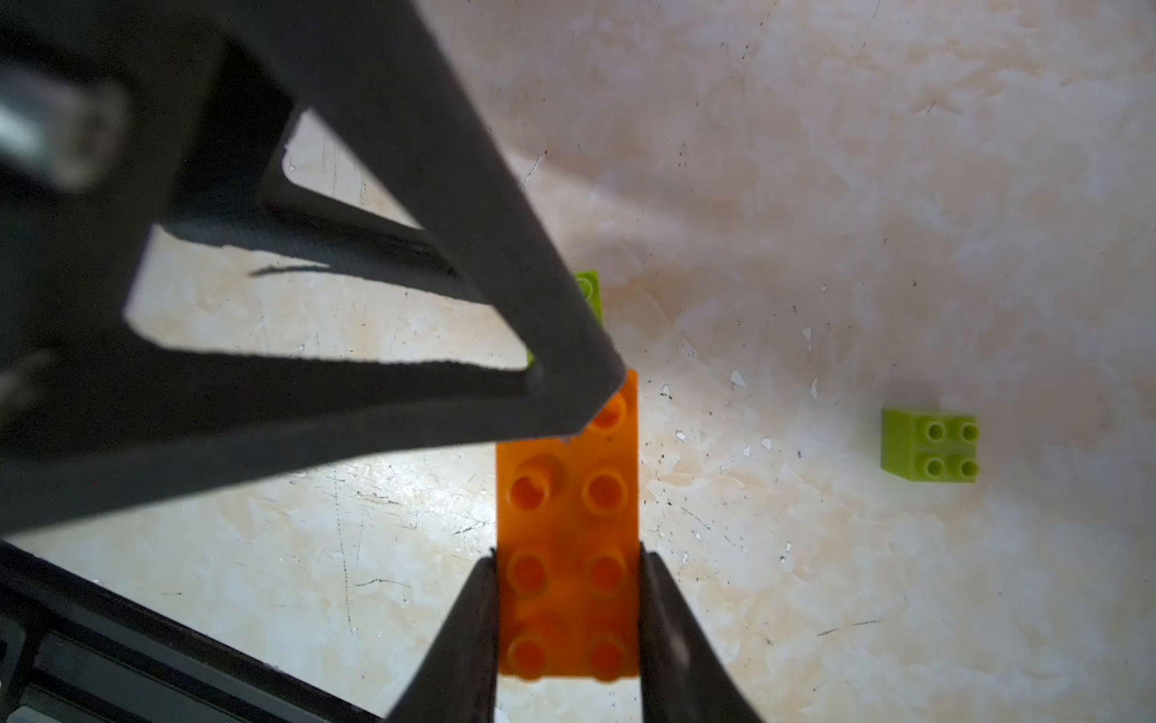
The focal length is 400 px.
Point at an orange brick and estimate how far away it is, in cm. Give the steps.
Location: (568, 483)
Edge pixels: (497, 525), (637, 525)
Size in pixels = 637 - 497 = 140 px
Real size: about 3.1 cm
Depth = focal length * real size / size in pixels = 400 * 3.1 / 140 = 8.9 cm
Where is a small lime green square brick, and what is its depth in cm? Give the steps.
Location: (929, 440)
Edge pixels: (929, 480), (931, 411)
Size in pixels = sqrt((931 - 929)^2 + (480 - 411)^2) = 69 px
Real size: about 3.2 cm
Depth = focal length * real size / size in pixels = 400 * 3.2 / 69 = 18.6 cm
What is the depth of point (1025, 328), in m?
0.216
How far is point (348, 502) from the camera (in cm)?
21.8
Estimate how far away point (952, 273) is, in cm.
21.6
